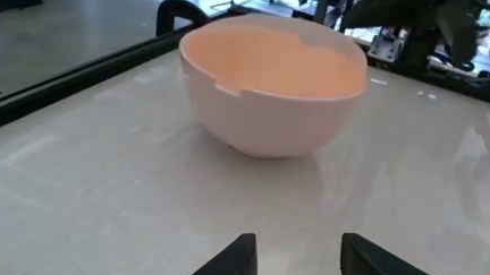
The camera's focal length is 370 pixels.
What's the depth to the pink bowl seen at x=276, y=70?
42.1 cm
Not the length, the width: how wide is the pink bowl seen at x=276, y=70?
16.1 cm
